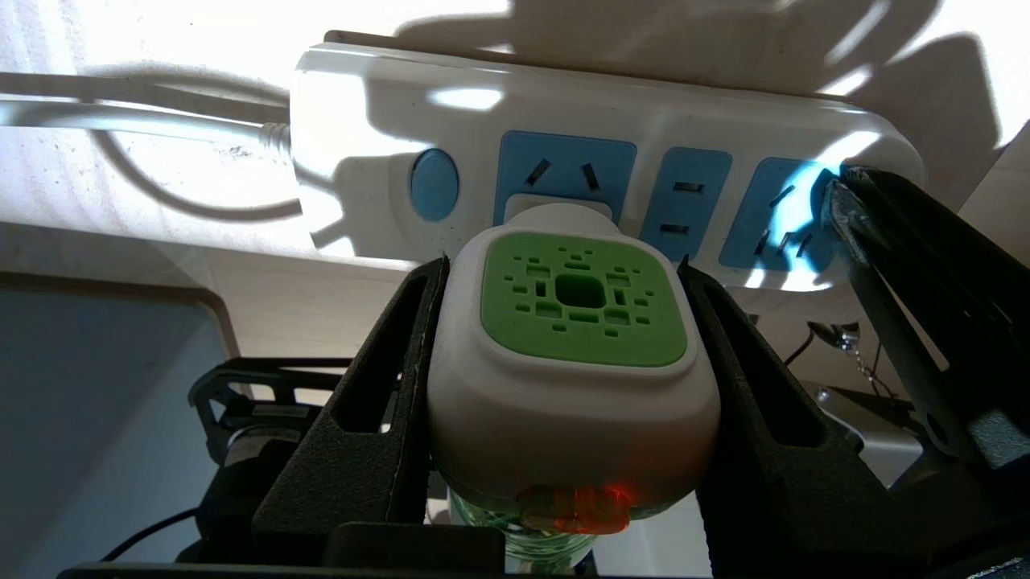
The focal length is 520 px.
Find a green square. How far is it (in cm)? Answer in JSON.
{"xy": [616, 316], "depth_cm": 8.6}
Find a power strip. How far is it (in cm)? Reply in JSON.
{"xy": [445, 139], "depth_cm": 13.9}
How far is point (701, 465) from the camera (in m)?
0.08
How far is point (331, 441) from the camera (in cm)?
7.2
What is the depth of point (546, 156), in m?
0.14
